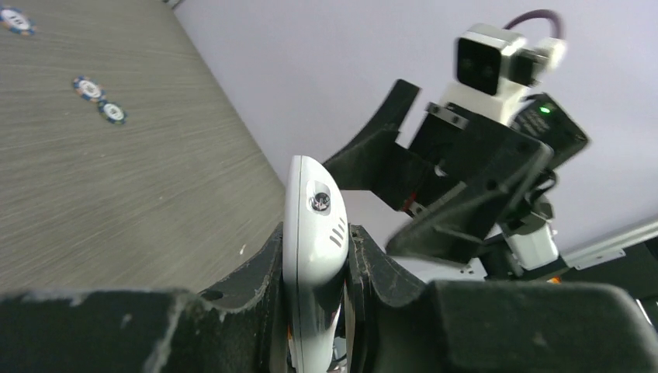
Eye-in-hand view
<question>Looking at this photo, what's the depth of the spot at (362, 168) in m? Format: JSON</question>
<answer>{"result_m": 0.283}</answer>
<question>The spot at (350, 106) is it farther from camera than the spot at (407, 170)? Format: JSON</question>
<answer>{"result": true}</answer>
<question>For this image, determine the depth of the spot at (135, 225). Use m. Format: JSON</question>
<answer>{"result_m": 0.424}</answer>
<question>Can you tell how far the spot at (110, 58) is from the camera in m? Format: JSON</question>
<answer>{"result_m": 0.532}</answer>
